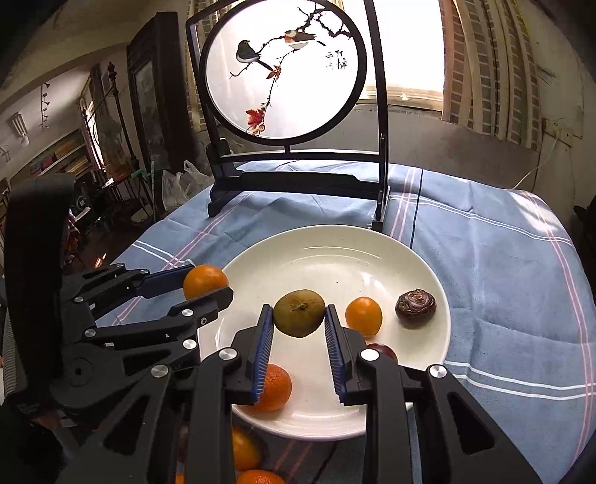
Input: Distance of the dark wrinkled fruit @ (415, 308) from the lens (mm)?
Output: 193 mm
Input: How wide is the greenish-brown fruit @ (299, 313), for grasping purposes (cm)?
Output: 2.6 cm
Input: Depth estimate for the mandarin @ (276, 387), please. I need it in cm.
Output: 15.0 cm
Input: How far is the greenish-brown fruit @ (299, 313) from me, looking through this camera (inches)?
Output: 4.4 in
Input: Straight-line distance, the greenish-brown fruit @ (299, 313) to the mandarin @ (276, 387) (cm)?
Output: 8.1 cm
